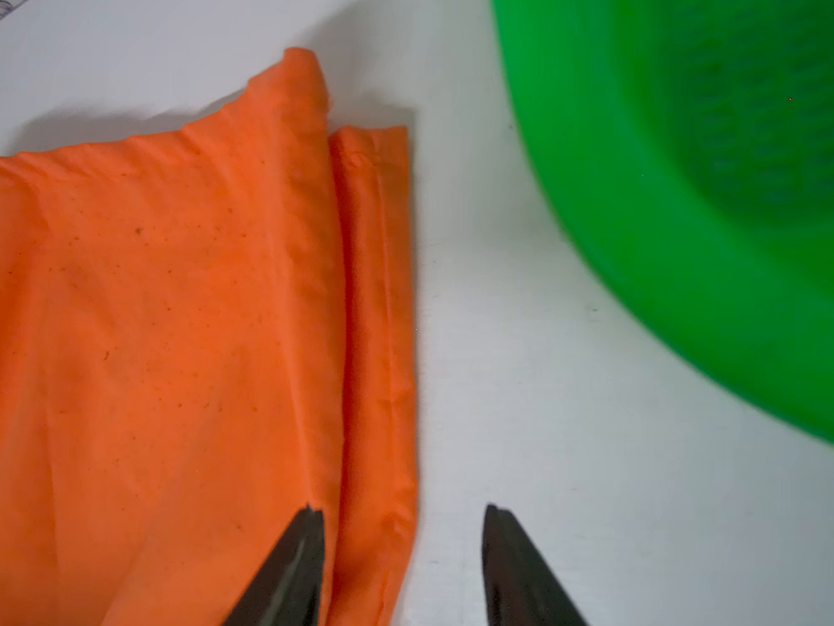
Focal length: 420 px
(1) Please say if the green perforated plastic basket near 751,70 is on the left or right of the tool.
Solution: right
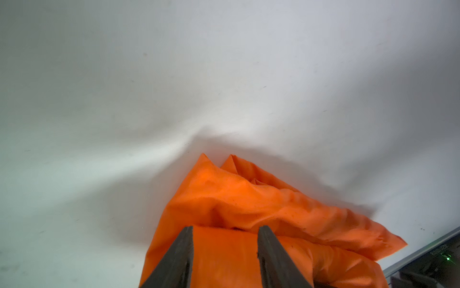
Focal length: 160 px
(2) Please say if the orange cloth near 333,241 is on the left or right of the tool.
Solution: right
